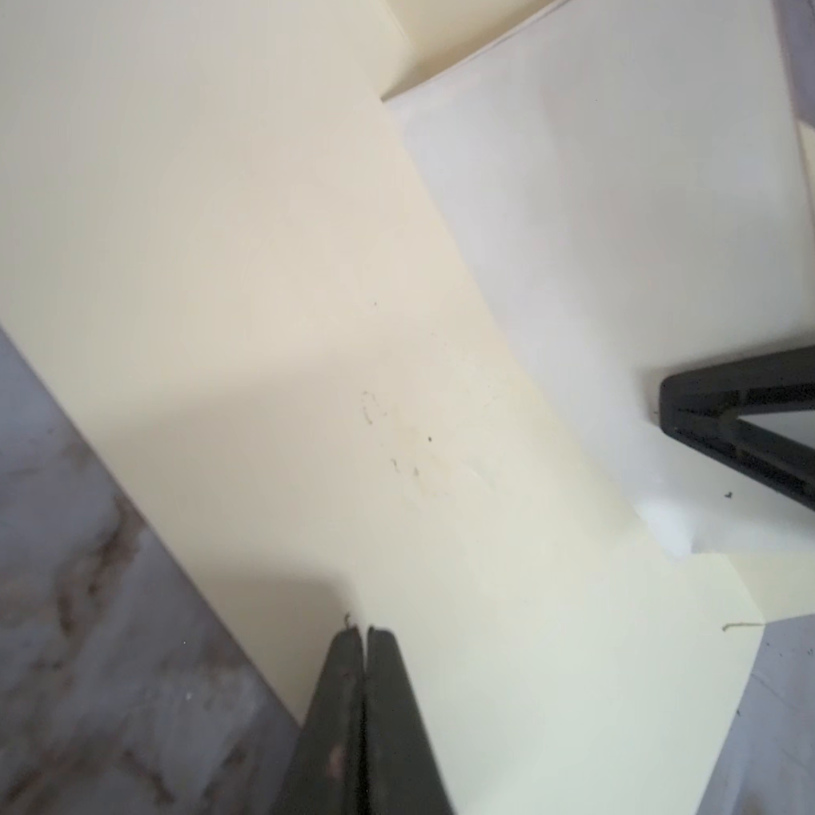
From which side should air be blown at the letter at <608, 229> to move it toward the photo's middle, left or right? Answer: right
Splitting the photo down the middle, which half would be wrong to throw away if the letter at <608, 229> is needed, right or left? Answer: right
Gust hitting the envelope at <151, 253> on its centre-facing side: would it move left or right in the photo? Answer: left
